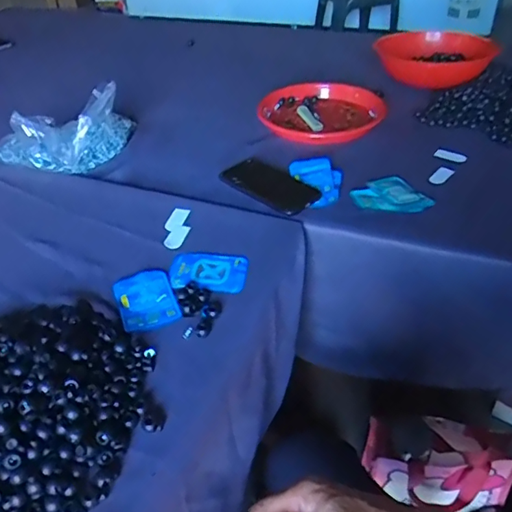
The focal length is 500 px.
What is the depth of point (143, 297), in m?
0.593
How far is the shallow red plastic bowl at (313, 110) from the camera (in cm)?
97.1
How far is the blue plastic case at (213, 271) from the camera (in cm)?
63.7
